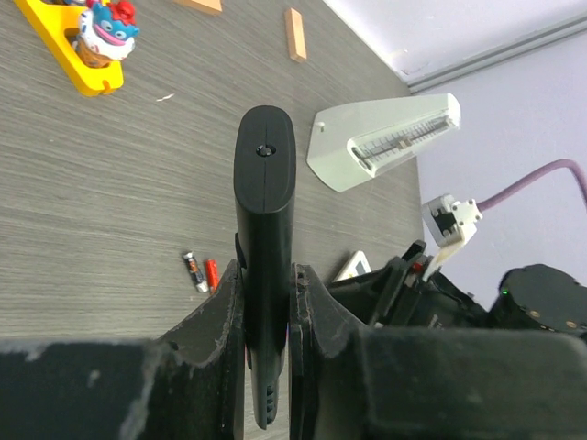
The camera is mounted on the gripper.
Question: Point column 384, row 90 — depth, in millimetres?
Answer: It's 857 mm away.

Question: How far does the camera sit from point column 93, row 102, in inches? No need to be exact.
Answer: Roughly 13 in from the viewpoint.

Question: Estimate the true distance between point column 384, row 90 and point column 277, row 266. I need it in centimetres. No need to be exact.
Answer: My estimate is 83 cm.

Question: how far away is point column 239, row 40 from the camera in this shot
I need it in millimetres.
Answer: Roughly 505 mm.

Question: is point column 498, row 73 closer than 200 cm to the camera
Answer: yes

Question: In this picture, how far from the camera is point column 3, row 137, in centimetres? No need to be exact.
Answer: Depth: 28 cm.

